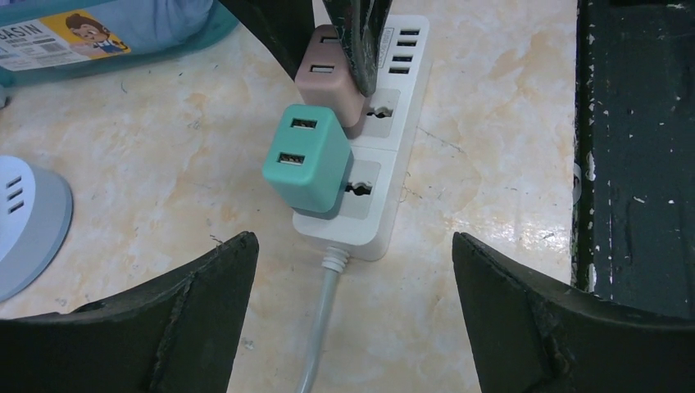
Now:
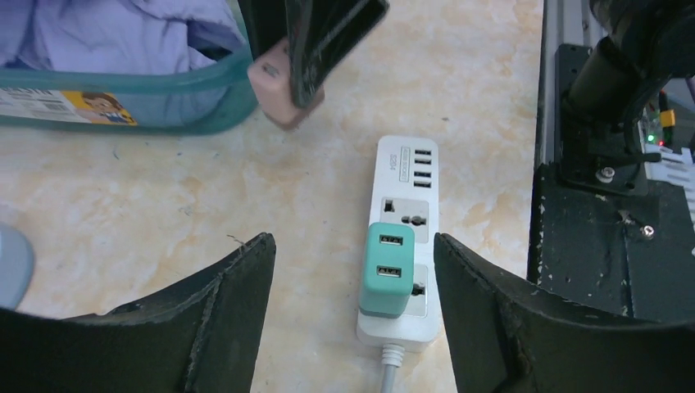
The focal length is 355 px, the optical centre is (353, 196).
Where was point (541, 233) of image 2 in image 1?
[591, 67]
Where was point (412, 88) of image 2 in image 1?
out of view
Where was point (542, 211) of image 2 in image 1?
[592, 41]
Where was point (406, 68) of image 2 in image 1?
out of view
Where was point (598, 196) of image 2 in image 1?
[671, 6]
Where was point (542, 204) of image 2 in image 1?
[590, 33]
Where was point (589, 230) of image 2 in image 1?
[659, 49]
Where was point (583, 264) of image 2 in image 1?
[650, 90]
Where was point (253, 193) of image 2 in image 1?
[256, 94]
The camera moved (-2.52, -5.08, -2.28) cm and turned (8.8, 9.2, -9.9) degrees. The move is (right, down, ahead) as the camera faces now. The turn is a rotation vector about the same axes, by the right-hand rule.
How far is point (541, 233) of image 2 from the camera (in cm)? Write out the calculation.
Same point in image 1: (591, 67)
Lens distortion: small
Corrected for the turn = (591, 67) rotated by (-8.8, -9.2, 9.9) degrees = (522, 167)
Shift in y = 167 - 233 = -66 px
Pixels from centre = 167 - 196 = -29 px
Depth = (focal length * move down - pixels from centre * move ahead) / shift = (355 * (-5.08) - (-29) * (-2.28)) / (-66) = (-1803.4 - 66.12) / (-66) = -1869.52 / (-66) = 28.3 cm
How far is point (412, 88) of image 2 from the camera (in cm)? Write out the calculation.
Same point in image 1: out of view, so can't triangulate
Depth by eye: about 36.7 cm
